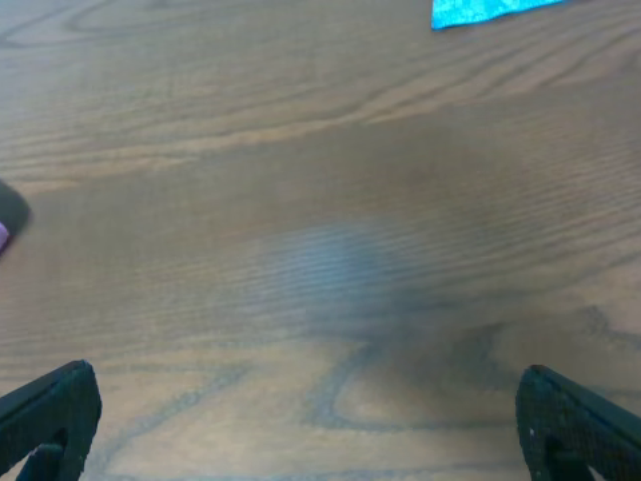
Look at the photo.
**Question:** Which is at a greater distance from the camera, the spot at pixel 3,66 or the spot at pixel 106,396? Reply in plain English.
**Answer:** The more distant is the spot at pixel 3,66.

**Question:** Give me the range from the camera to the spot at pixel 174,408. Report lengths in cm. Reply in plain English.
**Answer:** Around 26.1 cm.

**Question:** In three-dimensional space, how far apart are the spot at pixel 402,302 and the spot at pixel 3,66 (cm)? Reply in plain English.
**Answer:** My estimate is 49.7 cm.

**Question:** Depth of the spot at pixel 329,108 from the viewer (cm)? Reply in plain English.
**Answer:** It's roughly 36.7 cm from the lens.

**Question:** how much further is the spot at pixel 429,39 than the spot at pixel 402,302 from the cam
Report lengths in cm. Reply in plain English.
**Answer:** Around 11.8 cm, I think.

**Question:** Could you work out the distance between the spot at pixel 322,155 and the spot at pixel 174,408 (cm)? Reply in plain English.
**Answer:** That's roughly 21.0 cm.

